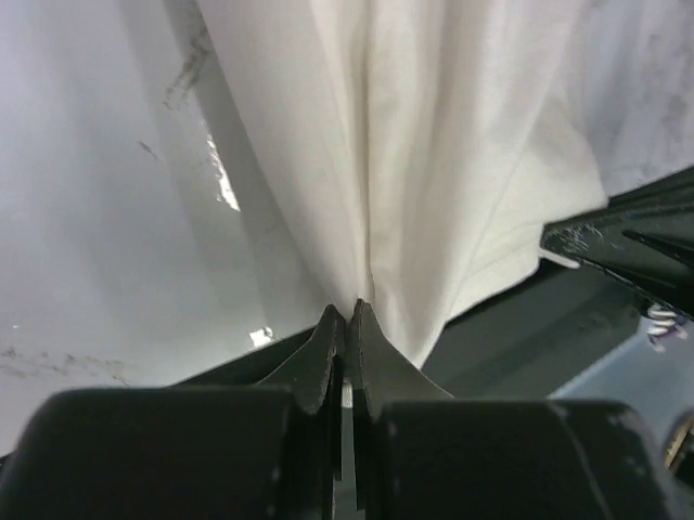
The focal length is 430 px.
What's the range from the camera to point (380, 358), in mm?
95
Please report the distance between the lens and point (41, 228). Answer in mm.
109
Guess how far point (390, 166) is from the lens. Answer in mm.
147
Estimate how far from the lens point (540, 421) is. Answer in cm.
3.2
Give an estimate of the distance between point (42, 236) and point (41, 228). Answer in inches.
0.1
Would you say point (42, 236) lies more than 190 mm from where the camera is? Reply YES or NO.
NO
